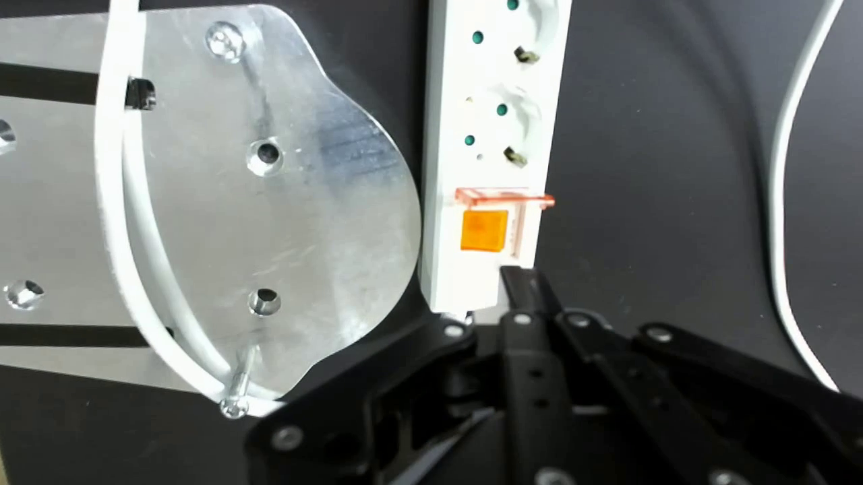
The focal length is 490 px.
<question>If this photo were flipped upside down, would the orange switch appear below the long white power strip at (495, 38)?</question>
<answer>No</answer>
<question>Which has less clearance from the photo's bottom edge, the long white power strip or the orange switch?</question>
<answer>The orange switch</answer>
